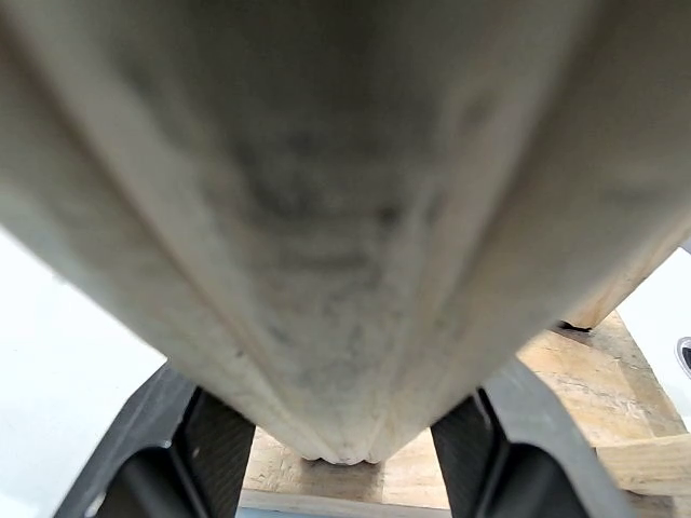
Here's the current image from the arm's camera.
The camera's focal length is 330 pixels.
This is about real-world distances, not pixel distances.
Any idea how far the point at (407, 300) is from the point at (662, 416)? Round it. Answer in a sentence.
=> The point at (407, 300) and the point at (662, 416) sit about 7 inches from each other.
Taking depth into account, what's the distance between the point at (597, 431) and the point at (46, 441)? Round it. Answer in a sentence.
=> In the real scene, the point at (597, 431) and the point at (46, 441) are separated by 9 inches, point to point.
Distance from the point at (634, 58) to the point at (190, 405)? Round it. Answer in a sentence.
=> From the point at (190, 405) to the point at (634, 58) it is 3 inches.
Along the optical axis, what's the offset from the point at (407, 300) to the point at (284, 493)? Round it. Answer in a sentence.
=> The depth of the point at (284, 493) minus the depth of the point at (407, 300) comes out to 2 inches.
